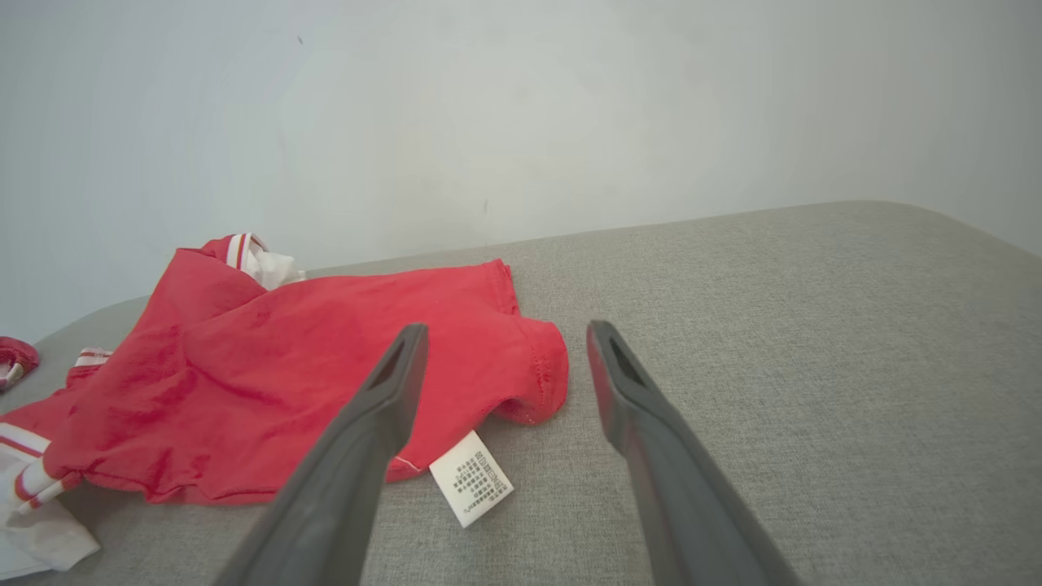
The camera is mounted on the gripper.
width across the label - 2.6 cm
nearer item, the red garment located at 190,422 vs the label - The label
